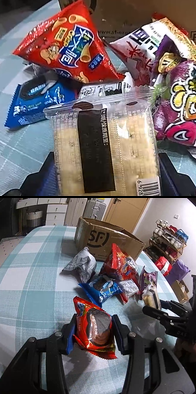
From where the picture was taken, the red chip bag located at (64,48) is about 161 millimetres away.
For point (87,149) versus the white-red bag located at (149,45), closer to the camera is point (87,149).
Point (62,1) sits 241 millimetres from the camera.
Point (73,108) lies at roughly 112 millimetres from the camera.
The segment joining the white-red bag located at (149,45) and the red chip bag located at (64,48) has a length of 72 millimetres.
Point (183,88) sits 117 millimetres from the camera.
